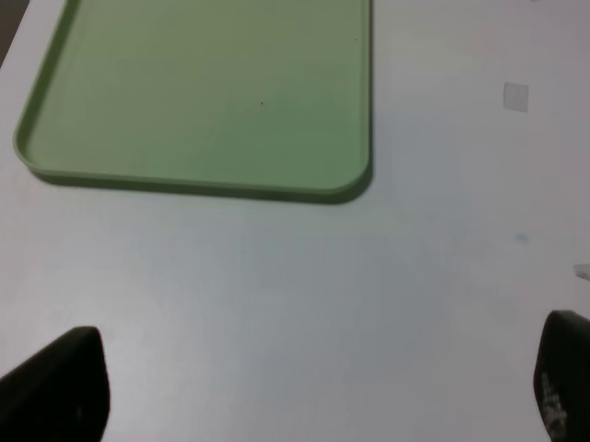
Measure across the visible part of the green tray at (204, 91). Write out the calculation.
Physical span ≈ 27.1 cm
Edges: (27, 101), (371, 101)
Apparent span = 371 - 27 = 344 px
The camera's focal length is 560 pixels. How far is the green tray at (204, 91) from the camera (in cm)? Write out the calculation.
Distance = focal length · physical span / apparent span = 560 · 27.1 / 344 = 44.1 cm
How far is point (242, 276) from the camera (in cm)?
38.4
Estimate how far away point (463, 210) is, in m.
0.415
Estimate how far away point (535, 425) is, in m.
0.342
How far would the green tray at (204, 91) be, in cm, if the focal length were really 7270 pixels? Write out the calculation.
Distance = focal length · physical span / apparent span = 7270 · 27.1 / 344 = 572.7 cm
